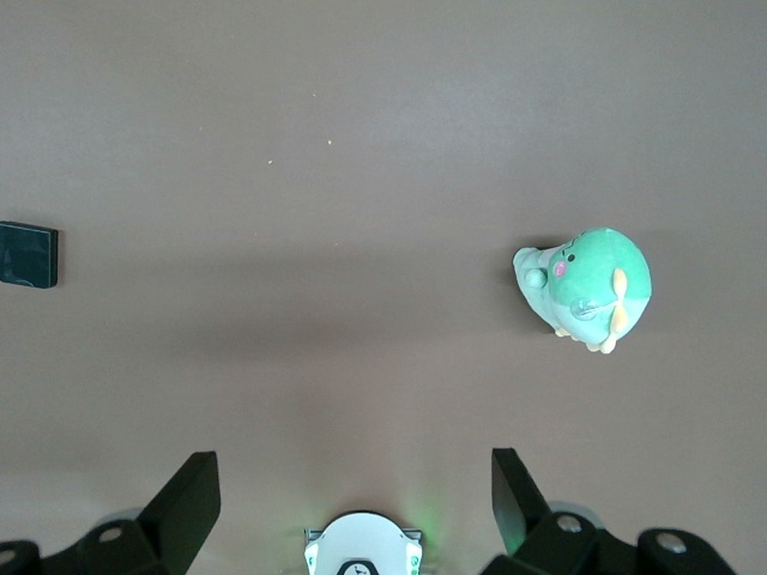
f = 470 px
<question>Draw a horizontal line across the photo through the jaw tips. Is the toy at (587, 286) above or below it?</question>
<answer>Above</answer>
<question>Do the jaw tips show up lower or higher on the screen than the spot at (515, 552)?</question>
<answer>Higher</answer>
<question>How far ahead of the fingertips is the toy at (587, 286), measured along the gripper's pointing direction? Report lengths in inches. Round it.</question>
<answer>12 inches</answer>
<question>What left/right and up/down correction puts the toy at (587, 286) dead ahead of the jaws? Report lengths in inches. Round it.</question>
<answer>Right: 9 inches; up: 1 inch</answer>
